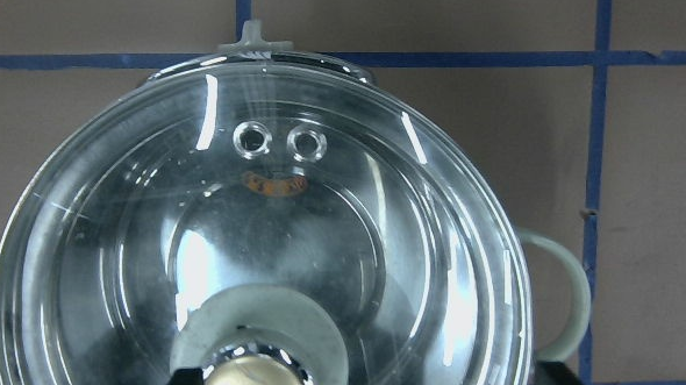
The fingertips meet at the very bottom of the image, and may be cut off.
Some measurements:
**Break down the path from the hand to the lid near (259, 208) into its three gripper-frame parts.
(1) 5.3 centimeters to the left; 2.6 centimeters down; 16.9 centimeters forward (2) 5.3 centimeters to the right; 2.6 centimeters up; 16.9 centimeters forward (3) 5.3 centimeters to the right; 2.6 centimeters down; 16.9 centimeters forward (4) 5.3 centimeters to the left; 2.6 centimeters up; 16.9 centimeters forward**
(4) 5.3 centimeters to the left; 2.6 centimeters up; 16.9 centimeters forward

